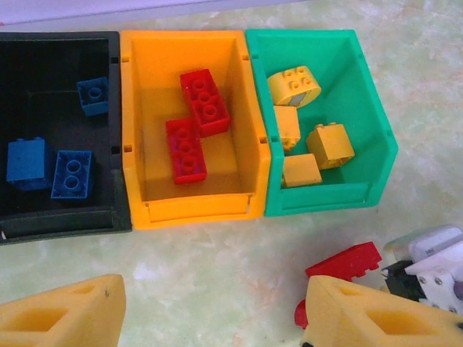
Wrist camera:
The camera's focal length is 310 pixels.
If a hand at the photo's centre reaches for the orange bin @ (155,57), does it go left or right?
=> left
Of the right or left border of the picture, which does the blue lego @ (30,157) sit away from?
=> right
